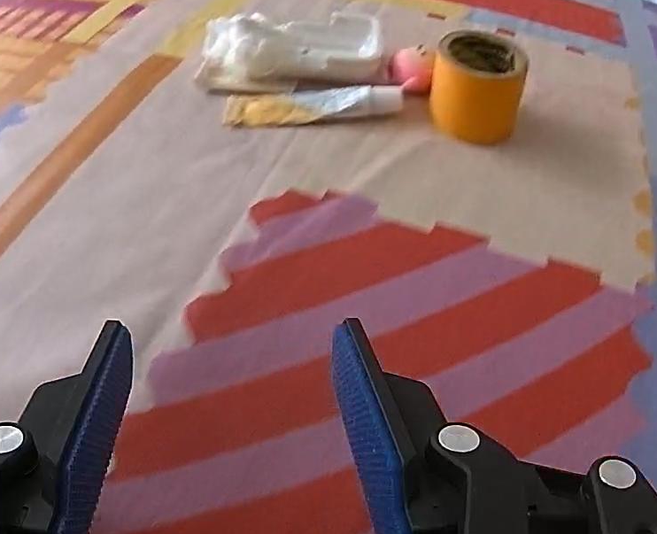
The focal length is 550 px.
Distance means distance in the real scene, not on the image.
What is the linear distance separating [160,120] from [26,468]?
9.55 inches

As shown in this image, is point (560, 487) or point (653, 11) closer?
point (560, 487)

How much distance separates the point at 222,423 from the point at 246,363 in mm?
25

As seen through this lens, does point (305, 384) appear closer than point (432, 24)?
Yes

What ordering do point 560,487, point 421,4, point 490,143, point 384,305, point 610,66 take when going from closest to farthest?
point 560,487 → point 384,305 → point 490,143 → point 610,66 → point 421,4

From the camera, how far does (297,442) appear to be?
7.03 inches

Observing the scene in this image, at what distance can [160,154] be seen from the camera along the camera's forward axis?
0.264m

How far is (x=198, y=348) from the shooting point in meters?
0.199

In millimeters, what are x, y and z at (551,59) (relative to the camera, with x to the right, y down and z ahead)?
(152, -130, 320)

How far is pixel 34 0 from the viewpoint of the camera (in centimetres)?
39.1

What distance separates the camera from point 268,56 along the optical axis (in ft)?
0.910

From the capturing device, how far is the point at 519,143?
0.270 meters

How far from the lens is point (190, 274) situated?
0.220 metres

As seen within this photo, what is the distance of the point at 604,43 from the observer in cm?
33.6

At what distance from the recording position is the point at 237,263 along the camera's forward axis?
0.223m

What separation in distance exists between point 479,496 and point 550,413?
0.422 ft

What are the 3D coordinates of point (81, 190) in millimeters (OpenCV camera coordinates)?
(-122, -37, 248)

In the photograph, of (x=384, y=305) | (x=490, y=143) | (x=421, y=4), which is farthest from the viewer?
(x=421, y=4)

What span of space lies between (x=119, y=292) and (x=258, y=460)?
0.092 meters

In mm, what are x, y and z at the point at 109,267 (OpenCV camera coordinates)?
(-93, 2, 221)

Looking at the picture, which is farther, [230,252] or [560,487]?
[230,252]

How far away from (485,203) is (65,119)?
9.29 inches
